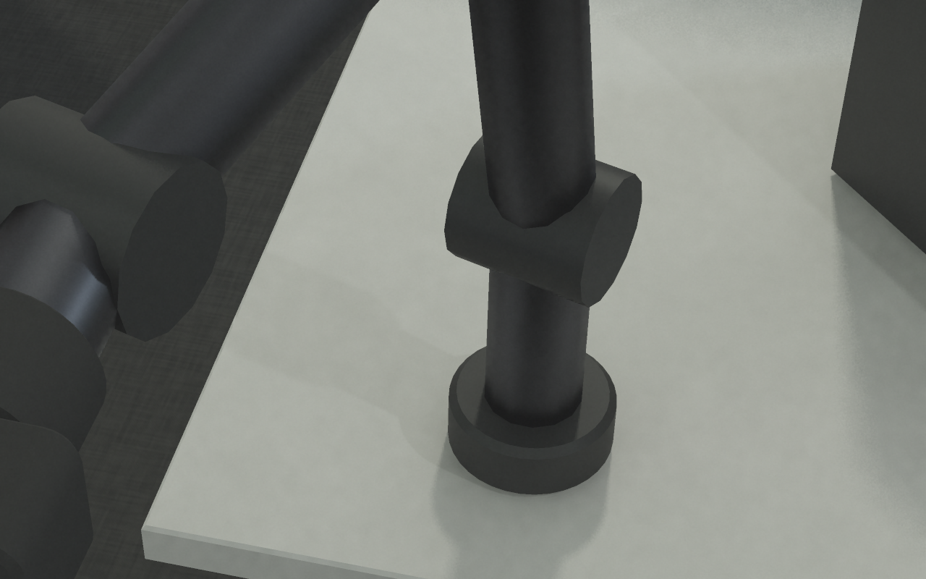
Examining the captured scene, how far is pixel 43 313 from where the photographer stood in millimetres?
656

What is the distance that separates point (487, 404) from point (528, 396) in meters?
0.033

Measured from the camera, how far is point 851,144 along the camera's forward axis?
1231 mm

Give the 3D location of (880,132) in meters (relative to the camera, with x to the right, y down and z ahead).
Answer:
(0.243, -0.091, 1.202)

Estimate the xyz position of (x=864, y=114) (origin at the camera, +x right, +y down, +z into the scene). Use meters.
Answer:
(0.235, -0.102, 1.210)

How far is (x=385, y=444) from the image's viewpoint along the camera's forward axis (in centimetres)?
109.2

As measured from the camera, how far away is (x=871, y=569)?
1037mm

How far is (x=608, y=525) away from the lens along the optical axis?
3.460 feet

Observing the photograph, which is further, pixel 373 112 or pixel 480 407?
pixel 373 112

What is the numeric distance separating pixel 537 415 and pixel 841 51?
0.427m

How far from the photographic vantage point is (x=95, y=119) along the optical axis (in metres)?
0.720

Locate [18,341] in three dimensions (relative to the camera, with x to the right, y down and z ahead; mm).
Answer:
(-139, 16, 645)

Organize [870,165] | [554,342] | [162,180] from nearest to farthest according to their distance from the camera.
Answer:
[162,180] → [554,342] → [870,165]

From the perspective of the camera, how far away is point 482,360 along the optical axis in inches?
42.89

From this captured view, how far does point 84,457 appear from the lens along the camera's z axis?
2040 mm

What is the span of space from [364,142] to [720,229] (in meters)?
0.226

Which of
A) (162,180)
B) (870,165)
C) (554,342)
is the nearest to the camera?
(162,180)

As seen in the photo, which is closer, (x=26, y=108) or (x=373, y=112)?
(x=26, y=108)

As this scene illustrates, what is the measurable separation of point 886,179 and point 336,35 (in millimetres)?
557

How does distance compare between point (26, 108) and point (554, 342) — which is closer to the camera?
point (26, 108)

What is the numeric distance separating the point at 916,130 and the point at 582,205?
0.992 ft

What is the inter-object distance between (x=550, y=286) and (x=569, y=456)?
0.117m

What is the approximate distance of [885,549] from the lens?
104.7 centimetres
